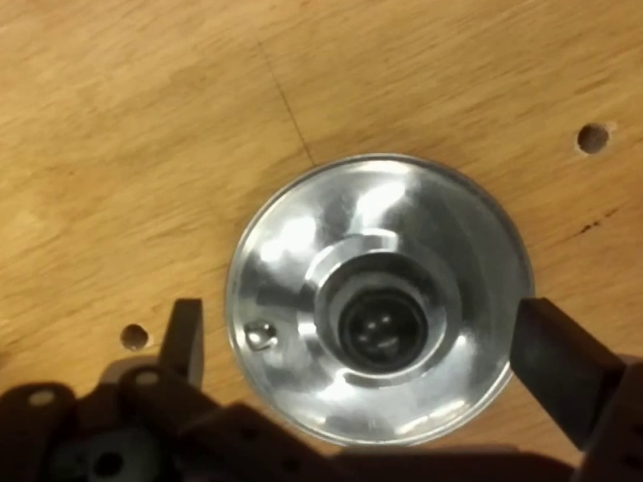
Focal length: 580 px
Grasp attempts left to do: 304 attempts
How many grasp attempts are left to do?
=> There are 304 grasp attempts left to do.
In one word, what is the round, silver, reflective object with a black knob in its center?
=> Lid
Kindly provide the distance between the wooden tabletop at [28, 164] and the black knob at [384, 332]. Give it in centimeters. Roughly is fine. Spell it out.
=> Twelve centimetres.
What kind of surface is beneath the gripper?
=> It is a light brown wooden surface with visible grain.
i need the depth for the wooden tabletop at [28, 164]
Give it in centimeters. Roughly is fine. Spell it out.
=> Eighteen centimetres.
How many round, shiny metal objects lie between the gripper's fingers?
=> There is one round, shiny metal object between the fingers.
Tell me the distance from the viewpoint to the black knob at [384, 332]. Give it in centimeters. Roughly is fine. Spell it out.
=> Sixteen centimetres.
